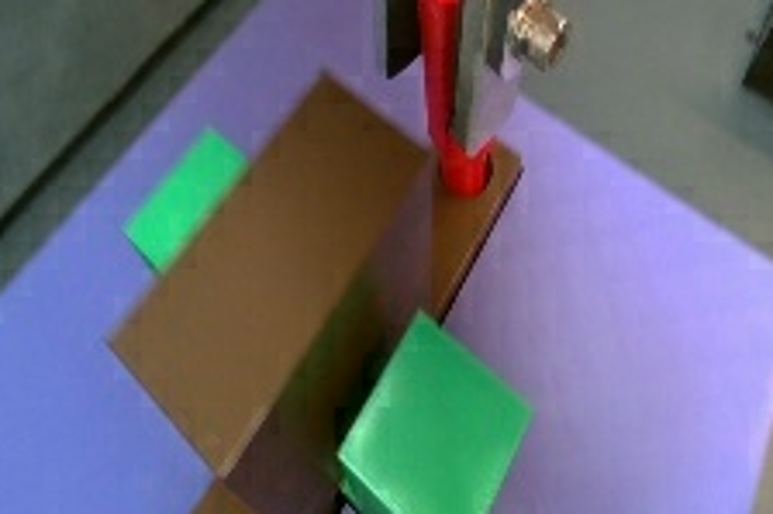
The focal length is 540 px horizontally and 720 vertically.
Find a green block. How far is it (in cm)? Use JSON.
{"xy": [429, 457], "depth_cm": 11.0}
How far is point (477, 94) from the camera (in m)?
0.128
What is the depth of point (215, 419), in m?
0.091
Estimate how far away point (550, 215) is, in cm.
19.7
